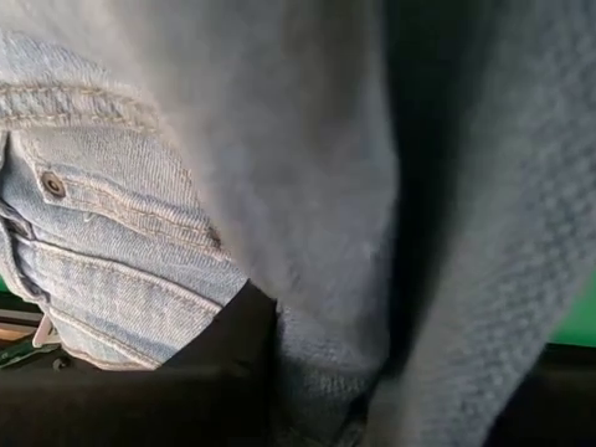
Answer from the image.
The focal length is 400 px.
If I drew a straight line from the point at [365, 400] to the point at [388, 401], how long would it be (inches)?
0.4
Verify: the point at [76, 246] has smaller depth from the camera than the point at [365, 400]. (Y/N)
N.
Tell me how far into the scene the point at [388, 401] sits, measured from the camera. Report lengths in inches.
2.8
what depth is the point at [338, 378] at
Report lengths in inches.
3.2
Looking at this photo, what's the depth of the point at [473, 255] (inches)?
2.5
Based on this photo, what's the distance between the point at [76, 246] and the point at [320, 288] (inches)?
3.9
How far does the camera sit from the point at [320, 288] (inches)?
3.1
